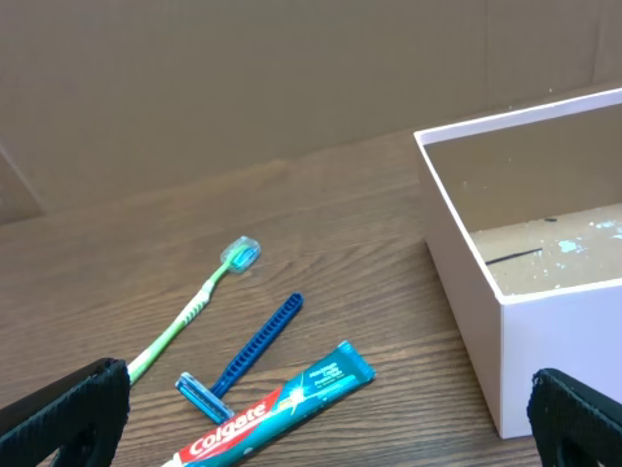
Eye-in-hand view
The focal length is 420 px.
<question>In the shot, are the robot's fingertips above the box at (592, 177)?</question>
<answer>No.</answer>
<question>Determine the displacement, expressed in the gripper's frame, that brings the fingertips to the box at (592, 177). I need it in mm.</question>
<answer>217 millimeters to the right, 36 millimeters down, 258 millimeters forward.</answer>
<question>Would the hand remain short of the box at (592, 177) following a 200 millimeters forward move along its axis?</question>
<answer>Yes.</answer>
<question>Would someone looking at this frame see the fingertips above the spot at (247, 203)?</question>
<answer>No.</answer>
